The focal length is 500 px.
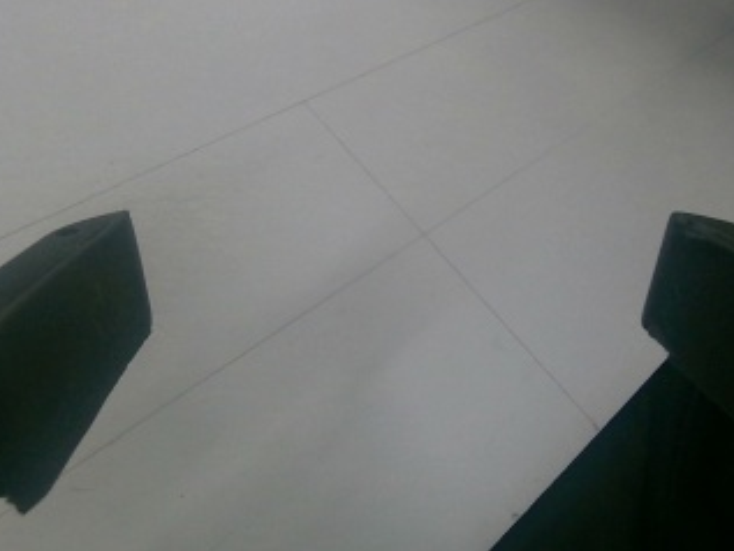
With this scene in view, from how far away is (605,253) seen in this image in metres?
0.240

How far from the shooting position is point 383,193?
0.770ft

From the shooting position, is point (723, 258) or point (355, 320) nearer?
point (723, 258)

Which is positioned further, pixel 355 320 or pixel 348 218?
pixel 348 218

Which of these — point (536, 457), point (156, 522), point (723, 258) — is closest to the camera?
point (723, 258)

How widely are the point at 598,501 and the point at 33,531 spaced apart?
0.194 metres

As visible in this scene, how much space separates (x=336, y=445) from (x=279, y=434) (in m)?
0.021

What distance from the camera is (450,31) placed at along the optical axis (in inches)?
11.62

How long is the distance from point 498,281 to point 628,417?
0.250 feet

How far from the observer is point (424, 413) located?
0.192 m

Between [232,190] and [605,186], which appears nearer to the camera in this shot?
[232,190]

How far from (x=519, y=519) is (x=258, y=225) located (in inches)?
6.05

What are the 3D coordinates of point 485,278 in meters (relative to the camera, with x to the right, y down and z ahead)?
(0.052, 0.002, 0.223)

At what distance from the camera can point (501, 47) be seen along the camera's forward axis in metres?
0.296

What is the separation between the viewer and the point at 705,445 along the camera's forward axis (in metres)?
0.203

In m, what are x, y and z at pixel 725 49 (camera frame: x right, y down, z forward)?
(0.238, -0.150, 0.332)

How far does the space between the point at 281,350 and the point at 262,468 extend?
0.043 metres

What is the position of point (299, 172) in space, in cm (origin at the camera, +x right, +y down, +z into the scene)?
(-3.1, -4.8, 23.2)

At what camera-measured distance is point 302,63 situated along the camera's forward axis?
0.264 metres

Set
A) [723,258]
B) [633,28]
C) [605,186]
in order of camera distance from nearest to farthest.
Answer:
[723,258] < [605,186] < [633,28]

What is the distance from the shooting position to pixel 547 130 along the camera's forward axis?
0.888 ft

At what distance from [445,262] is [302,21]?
0.162m

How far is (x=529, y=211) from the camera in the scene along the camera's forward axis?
24.4 centimetres
